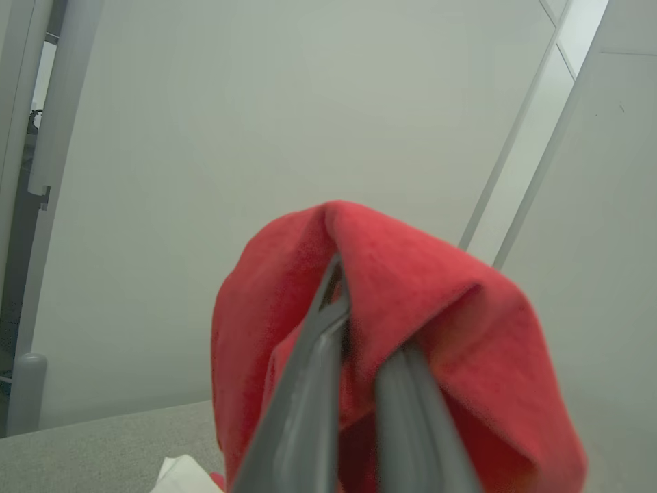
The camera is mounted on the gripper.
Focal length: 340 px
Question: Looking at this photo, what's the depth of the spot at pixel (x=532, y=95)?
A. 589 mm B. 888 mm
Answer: B. 888 mm

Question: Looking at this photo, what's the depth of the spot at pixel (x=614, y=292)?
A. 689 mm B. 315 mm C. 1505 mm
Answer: A. 689 mm

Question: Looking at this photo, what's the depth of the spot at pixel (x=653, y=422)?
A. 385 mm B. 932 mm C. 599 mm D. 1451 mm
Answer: C. 599 mm

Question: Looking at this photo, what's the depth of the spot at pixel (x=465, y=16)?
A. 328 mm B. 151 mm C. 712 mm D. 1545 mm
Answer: C. 712 mm

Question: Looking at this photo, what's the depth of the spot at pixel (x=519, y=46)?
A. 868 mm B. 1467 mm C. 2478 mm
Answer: A. 868 mm

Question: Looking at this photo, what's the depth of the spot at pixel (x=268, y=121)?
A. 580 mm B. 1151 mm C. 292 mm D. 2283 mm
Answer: A. 580 mm

